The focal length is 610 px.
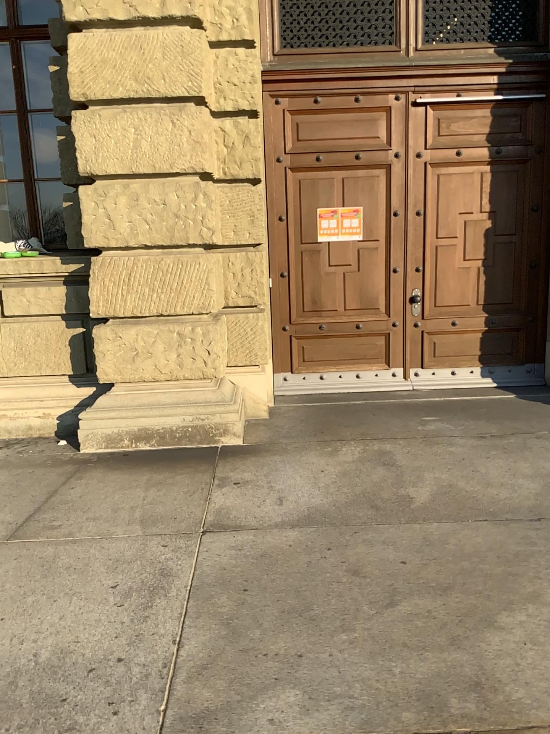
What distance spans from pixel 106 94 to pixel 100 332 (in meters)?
1.69

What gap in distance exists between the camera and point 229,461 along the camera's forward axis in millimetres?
4234

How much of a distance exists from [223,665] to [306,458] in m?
2.11

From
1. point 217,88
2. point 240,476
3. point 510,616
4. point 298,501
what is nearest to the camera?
point 510,616

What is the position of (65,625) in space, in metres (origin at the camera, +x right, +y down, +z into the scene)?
(-0.84, 1.08, 2.46)

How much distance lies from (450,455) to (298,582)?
179 cm

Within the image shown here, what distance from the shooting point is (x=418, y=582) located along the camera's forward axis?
105 inches

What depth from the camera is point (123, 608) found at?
2.56 metres

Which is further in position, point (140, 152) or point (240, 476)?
point (140, 152)

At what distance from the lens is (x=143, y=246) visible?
446cm

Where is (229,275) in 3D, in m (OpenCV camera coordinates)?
(-0.35, -0.66, 4.80)

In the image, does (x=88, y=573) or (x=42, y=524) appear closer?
(x=88, y=573)

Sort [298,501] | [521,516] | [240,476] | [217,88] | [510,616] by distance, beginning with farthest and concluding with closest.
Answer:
[217,88]
[240,476]
[298,501]
[521,516]
[510,616]

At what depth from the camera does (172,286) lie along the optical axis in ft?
14.8

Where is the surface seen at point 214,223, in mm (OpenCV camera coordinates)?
(-441, -1012, 4543)

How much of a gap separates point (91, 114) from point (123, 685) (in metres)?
3.64

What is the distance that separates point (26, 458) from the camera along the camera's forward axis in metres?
4.37

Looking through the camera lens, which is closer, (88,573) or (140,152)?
(88,573)

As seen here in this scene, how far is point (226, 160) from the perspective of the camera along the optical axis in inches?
189

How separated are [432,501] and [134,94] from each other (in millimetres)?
3340

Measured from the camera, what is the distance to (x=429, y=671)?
2.12m

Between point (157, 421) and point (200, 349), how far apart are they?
0.64m

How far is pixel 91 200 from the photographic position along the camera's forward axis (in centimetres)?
435
